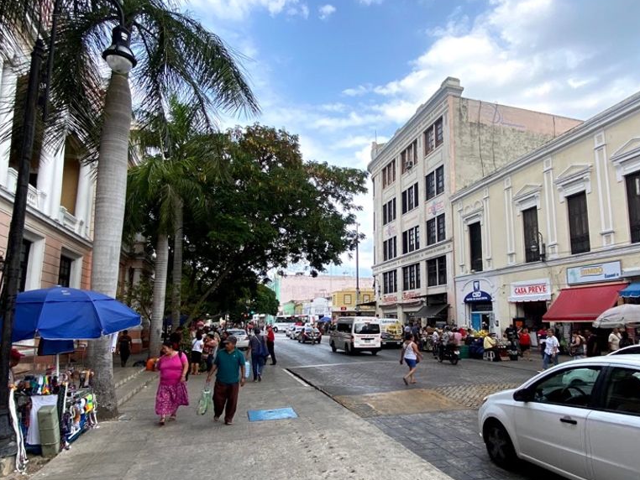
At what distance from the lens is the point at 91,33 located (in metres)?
9.85

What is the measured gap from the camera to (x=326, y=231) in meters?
21.5

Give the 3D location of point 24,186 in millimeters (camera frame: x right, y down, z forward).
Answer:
(-3353, -589, 5737)

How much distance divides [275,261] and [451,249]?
1257 cm

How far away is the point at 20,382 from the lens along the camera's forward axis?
686cm

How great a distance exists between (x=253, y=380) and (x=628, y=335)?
1352 centimetres

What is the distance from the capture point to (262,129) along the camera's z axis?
22.1m

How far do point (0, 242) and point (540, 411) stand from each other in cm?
1522

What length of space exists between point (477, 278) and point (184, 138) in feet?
59.3

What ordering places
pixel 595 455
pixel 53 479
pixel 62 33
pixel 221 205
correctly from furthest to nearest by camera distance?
pixel 221 205
pixel 62 33
pixel 53 479
pixel 595 455

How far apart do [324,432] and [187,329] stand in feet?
49.5

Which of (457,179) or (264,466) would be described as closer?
(264,466)

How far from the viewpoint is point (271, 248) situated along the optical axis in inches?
891

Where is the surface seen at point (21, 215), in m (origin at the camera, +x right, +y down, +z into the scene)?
(-3.66, -0.28, 6.17)

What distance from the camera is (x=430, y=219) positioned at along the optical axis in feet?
109

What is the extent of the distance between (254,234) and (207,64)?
10.0 m

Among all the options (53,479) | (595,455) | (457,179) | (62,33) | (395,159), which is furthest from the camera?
(395,159)

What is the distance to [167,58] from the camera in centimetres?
993

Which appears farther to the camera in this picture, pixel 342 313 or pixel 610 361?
pixel 342 313

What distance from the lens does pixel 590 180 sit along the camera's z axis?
1890 centimetres

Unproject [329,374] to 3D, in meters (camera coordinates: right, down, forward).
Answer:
(0.40, 4.72, 15.70)

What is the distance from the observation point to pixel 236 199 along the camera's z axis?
65.8 ft

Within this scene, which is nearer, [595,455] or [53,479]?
[595,455]
